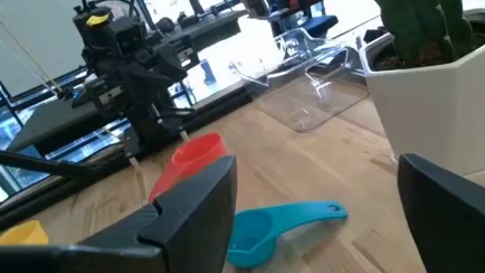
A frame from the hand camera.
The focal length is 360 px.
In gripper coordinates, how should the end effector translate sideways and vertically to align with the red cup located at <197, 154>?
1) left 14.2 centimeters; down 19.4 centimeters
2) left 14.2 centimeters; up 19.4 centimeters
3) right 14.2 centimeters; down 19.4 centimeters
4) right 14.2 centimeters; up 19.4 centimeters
1
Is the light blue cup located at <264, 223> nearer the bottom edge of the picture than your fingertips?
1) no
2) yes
2
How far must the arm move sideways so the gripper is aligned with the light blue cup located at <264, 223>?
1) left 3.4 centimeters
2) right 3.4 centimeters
1
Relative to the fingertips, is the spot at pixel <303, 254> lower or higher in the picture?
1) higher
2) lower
2
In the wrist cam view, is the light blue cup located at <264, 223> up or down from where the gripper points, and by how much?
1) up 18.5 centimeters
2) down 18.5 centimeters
2
